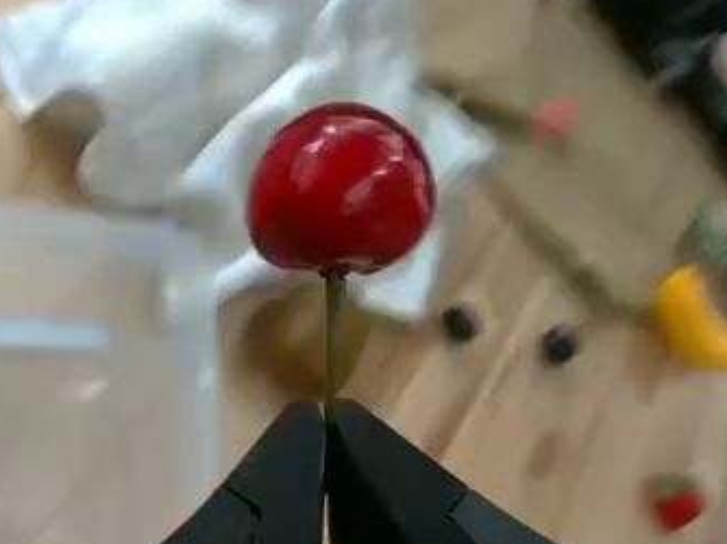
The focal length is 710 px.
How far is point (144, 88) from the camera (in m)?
0.326
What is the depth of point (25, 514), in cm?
31.2
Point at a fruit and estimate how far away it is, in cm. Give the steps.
Pixel: (708, 342)
Edge pixels: (673, 353), (718, 316)
Apparent span = sqrt((718 - 673)^2 + (353 - 316)^2) = 58 px
Actual span: about 4.2 cm
Depth = focal length * actual span / apparent span = 710 * 4.2 / 58 = 51.4 cm
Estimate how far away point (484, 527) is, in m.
0.066
